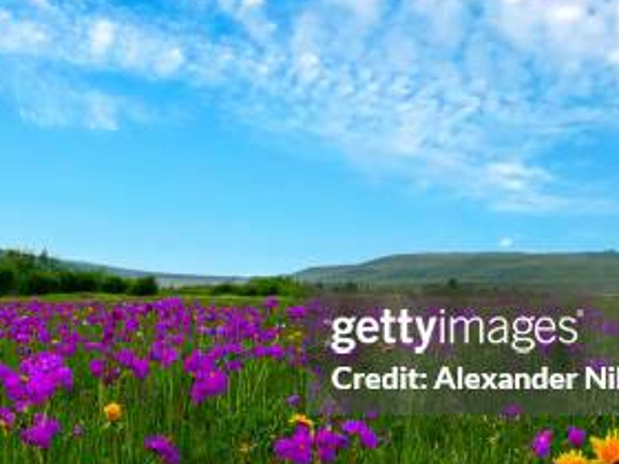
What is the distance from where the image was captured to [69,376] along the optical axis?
4259 mm

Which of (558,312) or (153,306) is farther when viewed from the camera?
(153,306)

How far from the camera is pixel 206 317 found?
1020 cm

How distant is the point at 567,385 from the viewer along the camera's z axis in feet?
18.2

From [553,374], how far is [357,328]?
48.7 inches

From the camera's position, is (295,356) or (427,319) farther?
(295,356)

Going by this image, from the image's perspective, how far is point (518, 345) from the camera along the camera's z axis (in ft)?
18.5

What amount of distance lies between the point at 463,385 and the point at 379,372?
1.79ft

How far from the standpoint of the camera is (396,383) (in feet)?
17.8

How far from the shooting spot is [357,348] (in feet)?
18.1

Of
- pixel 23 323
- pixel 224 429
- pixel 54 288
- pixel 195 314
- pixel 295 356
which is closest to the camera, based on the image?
pixel 224 429

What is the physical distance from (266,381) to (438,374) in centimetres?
141

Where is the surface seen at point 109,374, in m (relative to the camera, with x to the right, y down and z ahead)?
(-1.30, 0.93, 5.41)

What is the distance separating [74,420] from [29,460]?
2.84 feet

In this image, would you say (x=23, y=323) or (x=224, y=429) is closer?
(x=224, y=429)

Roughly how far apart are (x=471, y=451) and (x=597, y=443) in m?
2.06

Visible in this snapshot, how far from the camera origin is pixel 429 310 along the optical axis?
572cm

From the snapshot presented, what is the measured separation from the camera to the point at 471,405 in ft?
18.1

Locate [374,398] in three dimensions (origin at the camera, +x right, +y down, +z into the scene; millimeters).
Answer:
(383, 1017, 5313)

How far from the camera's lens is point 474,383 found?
5.53 meters

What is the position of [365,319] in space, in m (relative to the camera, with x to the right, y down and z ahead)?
(0.36, 0.57, 5.71)

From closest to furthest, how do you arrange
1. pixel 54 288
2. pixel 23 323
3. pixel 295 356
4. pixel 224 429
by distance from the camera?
pixel 224 429
pixel 295 356
pixel 23 323
pixel 54 288

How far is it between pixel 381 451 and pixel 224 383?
2.95ft
